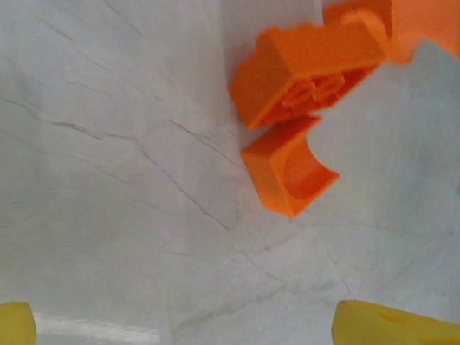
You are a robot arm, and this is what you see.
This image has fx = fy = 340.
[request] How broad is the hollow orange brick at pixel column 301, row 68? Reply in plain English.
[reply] That'd be about 5.7 cm.
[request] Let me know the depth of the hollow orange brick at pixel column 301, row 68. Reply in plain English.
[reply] I'd say 10.8 cm.
